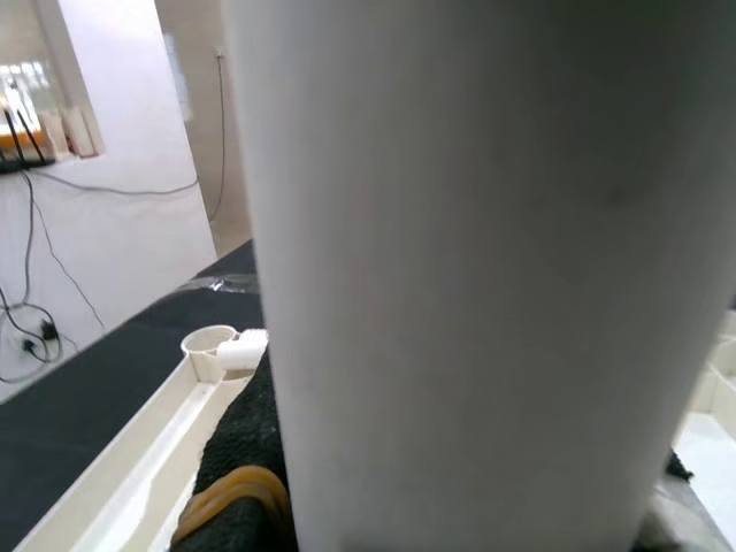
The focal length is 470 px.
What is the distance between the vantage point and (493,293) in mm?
49

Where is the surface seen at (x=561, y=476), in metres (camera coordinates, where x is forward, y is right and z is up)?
(0.058, 0.024, -0.026)

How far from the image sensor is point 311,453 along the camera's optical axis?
65 millimetres

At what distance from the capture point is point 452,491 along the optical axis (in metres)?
0.061

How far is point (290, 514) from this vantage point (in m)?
0.070

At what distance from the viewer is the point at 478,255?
0.157 ft

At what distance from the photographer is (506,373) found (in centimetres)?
5.2

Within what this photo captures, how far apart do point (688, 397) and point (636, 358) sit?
17mm

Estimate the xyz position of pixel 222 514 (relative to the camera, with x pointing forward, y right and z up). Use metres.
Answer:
(0.064, -0.020, -0.034)

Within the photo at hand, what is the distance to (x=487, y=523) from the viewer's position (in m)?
0.062

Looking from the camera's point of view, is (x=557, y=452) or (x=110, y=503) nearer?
(x=557, y=452)

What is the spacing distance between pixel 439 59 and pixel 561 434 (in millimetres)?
44

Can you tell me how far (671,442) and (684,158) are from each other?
0.134ft

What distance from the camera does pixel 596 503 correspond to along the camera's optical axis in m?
0.060

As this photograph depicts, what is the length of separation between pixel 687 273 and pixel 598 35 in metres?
0.026

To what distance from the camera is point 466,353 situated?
0.052 meters

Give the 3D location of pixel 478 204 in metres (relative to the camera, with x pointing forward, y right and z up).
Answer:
(0.046, 0.011, 0.007)

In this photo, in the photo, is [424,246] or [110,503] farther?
[110,503]

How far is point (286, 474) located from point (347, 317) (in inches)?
1.26
